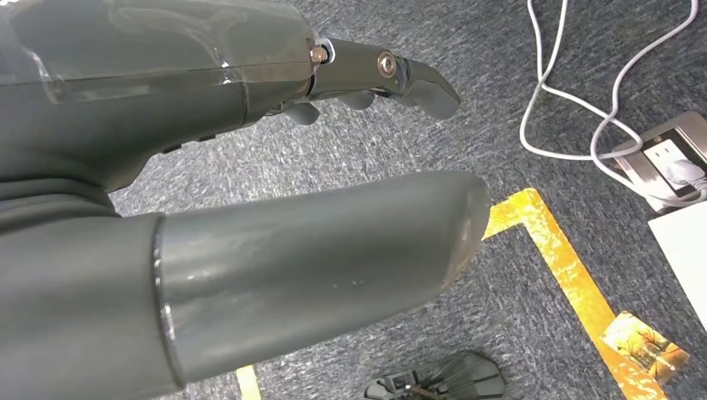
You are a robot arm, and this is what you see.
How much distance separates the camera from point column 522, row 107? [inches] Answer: 23.4in
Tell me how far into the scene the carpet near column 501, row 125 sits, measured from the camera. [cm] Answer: 60.2cm
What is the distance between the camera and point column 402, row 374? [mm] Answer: 584mm
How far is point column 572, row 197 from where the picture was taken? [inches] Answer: 21.3in
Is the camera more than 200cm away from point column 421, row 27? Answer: nope
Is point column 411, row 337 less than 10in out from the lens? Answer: nope
